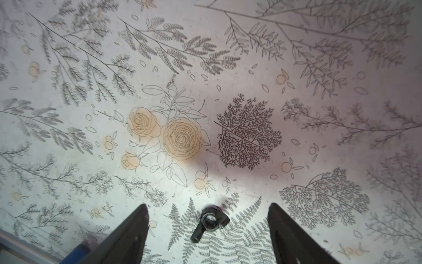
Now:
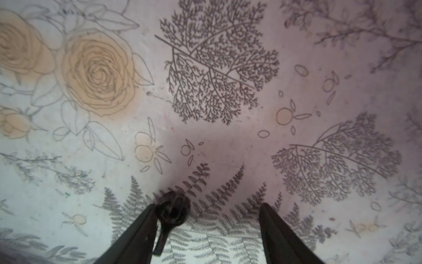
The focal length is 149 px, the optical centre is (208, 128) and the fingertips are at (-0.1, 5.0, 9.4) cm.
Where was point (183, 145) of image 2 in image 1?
[224, 180]
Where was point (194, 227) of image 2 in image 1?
[226, 237]
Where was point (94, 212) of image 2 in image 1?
[162, 219]
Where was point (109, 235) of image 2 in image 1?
[169, 238]
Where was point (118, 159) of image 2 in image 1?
[184, 186]
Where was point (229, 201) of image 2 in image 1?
[251, 220]
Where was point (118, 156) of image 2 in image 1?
[184, 184]
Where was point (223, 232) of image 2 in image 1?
[246, 243]
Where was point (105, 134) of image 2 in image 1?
[179, 170]
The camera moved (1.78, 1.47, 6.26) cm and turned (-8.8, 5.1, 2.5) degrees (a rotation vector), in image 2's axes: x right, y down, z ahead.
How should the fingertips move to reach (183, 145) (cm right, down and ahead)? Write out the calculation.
In image 1: (224, 180)
Lens distortion: small
Corrected for the turn = (224, 180) rotated by (8.8, -5.1, -2.5) degrees = (212, 155)
Shift in x = 212 - 183 = 29 px
Pixels from centre = 212 - 208 = 4 px
Depth = (focal length * move right - pixels from centre * move ahead) / shift = (149 * 1.78 - 4 * 6.26) / 29 = (265.22 - 25.04) / 29 = 240.18 / 29 = 8.3 cm
Right of the camera = (x - centre x) * depth / focal length = (183 - 208) * 8.3 / 149 = -1.4 cm
Down from the camera = (y - centre y) * depth / focal length = (145 - 128) * 8.3 / 149 = 0.9 cm
Offset = (right, down, depth) - fingertips = (-1.4, 0.9, 8.3) - (-0.1, 5.0, 9.4) = (-1.3, -4.1, -1.1) cm
Between the fingers? no
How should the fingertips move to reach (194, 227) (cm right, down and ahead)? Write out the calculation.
In image 1: (226, 237)
Lens distortion: small, but non-square pixels can throw off triangulation
Depth by eye: about 10.1 cm
Right of the camera: about -1.0 cm
Down from the camera: about 6.3 cm
Offset = (right, down, depth) - fingertips = (-1.0, 6.3, 10.1) - (-0.1, 5.0, 9.4) = (-0.9, 1.3, 0.7) cm
Between the fingers? maybe
